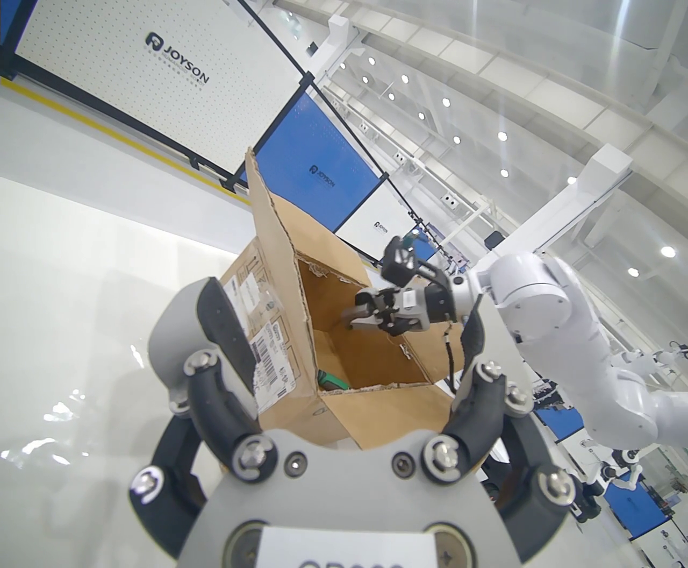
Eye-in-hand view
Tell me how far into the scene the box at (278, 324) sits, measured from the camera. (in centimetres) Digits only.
27
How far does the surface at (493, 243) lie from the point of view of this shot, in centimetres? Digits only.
677
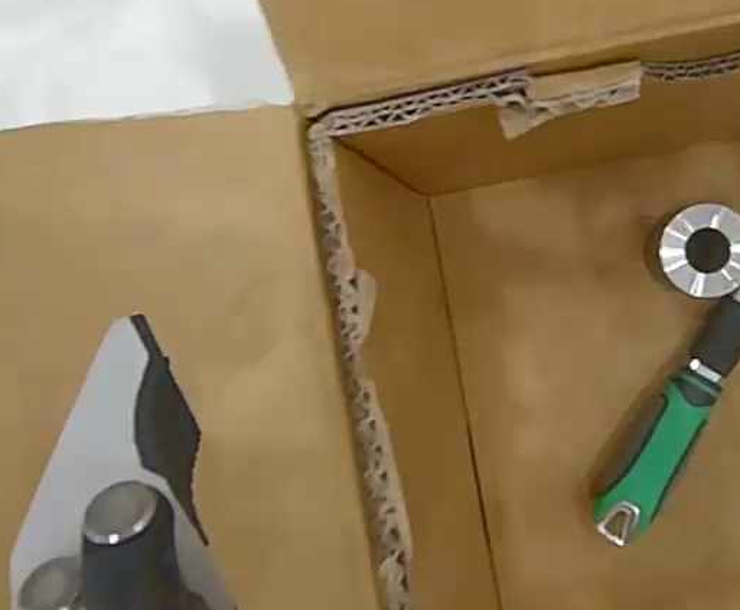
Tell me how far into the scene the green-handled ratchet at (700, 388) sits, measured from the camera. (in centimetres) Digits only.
30
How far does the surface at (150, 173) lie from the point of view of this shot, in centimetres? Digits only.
20
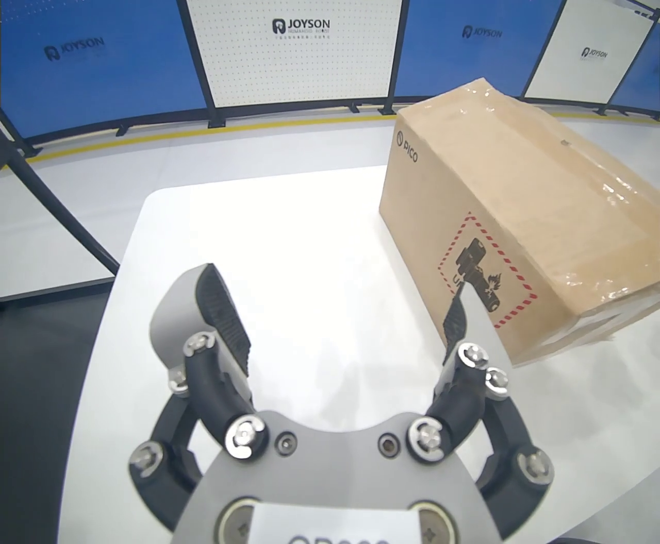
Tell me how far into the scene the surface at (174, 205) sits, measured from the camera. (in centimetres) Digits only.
43
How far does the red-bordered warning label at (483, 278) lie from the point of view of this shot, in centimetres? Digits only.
21
